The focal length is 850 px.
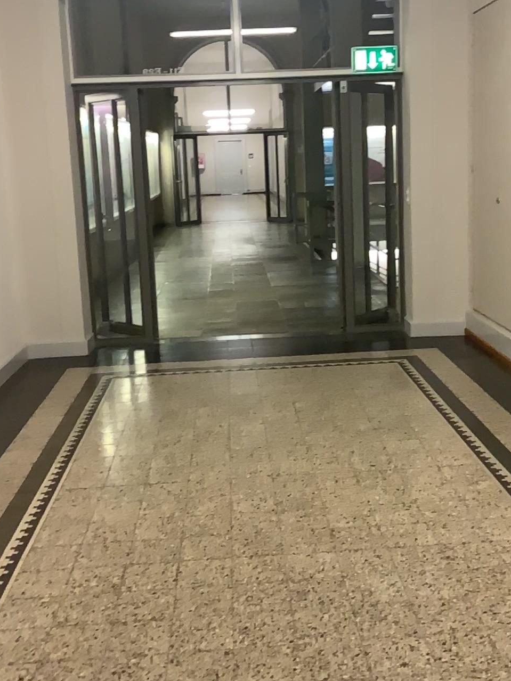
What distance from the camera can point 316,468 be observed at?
13.7ft

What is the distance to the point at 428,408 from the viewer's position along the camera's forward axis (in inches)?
196

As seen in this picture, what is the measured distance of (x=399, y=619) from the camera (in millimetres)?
2809

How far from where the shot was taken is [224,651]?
2688 mm

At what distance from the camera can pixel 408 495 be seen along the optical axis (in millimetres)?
3791

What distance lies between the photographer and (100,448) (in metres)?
4.51

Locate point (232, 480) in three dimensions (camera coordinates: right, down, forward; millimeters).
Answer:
(-107, 652, 4051)

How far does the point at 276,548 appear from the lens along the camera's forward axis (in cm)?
336

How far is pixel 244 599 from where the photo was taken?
9.80 ft

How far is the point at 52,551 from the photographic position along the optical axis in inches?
134
